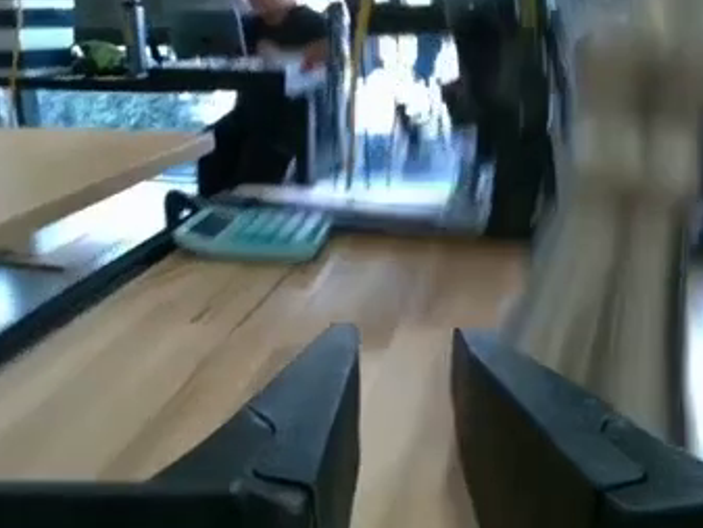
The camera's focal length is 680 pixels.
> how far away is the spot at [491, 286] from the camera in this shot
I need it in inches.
Estimated at 26.4 in.
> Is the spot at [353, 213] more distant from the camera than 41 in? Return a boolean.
false
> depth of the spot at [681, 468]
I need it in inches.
Estimated at 2.5 in.
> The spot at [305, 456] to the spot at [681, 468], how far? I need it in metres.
Just about 0.035 m.
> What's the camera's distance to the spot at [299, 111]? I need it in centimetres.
Maybe 238.7 cm.
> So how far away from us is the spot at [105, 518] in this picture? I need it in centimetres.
3.6 cm, roughly.
